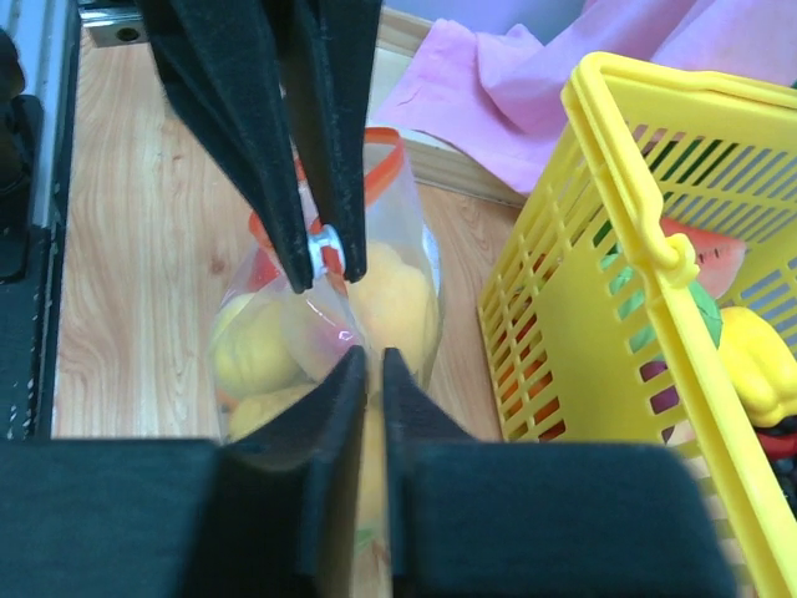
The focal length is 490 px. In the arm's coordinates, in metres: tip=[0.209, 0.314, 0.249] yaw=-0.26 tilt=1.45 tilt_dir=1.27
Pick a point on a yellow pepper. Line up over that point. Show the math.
Yellow pepper: at (756, 358)
Where the gripper would land: (286, 498)
Gap right in the picture ≈ 0.305 m
Gap up in the picture ≈ 0.084 m
Picture right, in the arm's axes = (cos(yaw), sin(yaw)) = (cos(-0.26), sin(-0.26)) = (0.966, -0.257)
Picture up, in the arm's axes = (-sin(yaw), cos(yaw)) = (0.257, 0.966)
Move = gap right × picture right + gap up × picture up = 0.305 × (0.966, -0.257) + 0.084 × (0.257, 0.966) = (0.316, 0.003) m
Goal = tip + move = (0.209, 0.314) + (0.316, 0.003) = (0.525, 0.317) m
Distance to move = √(0.316² + 0.003²) = 0.316 m
Already lined up (within 0.02 m)? 0.316 ≥ 0.02, so no
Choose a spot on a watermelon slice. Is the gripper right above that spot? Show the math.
Watermelon slice: at (717, 252)
Where the gripper would land: (286, 498)
Gap right in the picture ≈ 0.330 m
Gap up in the picture ≈ 0.192 m
Picture right, in the arm's axes = (cos(yaw), sin(yaw)) = (cos(-0.26), sin(-0.26)) = (0.966, -0.257)
Picture up, in the arm's axes = (-sin(yaw), cos(yaw)) = (0.257, 0.966)
Move = gap right × picture right + gap up × picture up = 0.330 × (0.966, -0.257) + 0.192 × (0.257, 0.966) = (0.368, 0.101) m
Goal = tip + move = (0.209, 0.314) + (0.368, 0.101) = (0.577, 0.415) m
Distance to move = √(0.368² + 0.101²) = 0.382 m
Lined up (within 0.02 m)? 0.382 ≥ 0.02, so no
